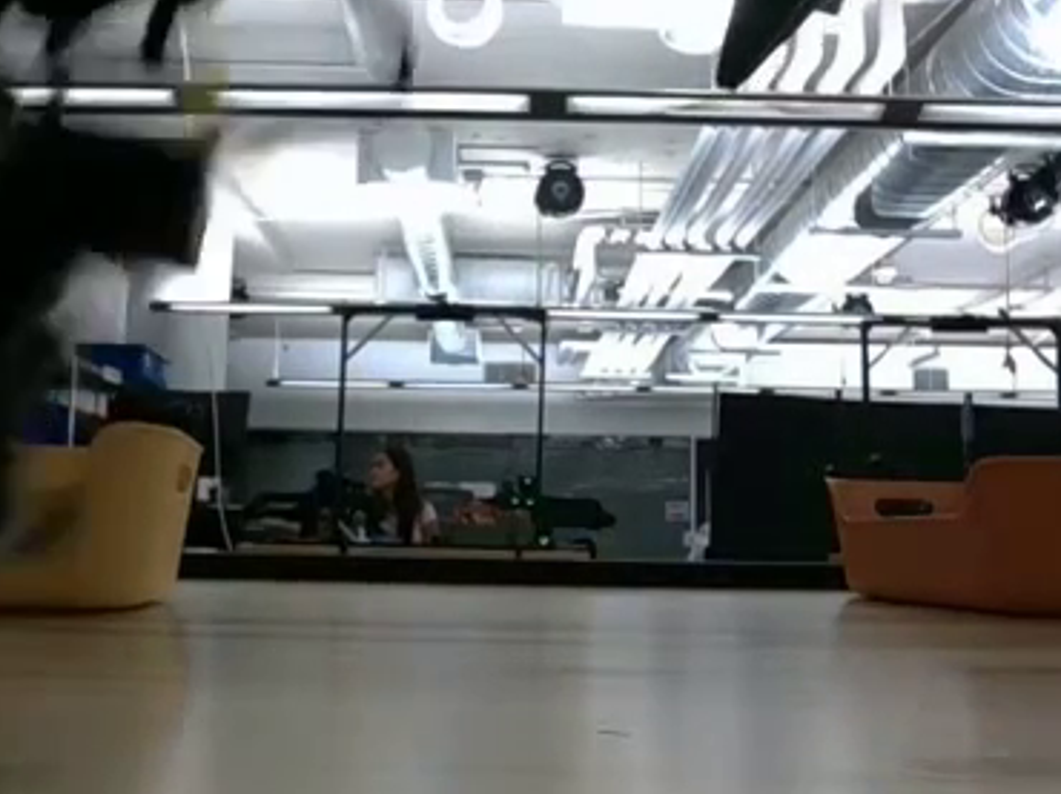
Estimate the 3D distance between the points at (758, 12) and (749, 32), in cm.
1.0
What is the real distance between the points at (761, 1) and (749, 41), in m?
0.020
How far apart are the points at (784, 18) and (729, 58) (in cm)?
3.3
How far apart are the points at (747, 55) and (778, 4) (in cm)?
2.9
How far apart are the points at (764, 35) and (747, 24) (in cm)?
1.1
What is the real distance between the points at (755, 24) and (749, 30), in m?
0.004
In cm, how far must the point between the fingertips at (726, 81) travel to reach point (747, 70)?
1.2
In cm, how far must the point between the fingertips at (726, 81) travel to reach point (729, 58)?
1.3
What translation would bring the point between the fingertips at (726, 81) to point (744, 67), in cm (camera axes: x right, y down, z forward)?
0.7, -0.4, -1.0
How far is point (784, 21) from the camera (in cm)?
50.0
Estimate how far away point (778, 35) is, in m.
0.512
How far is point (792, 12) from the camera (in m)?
0.498
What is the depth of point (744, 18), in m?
0.503
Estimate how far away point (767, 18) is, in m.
0.498
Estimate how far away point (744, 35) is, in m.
0.506
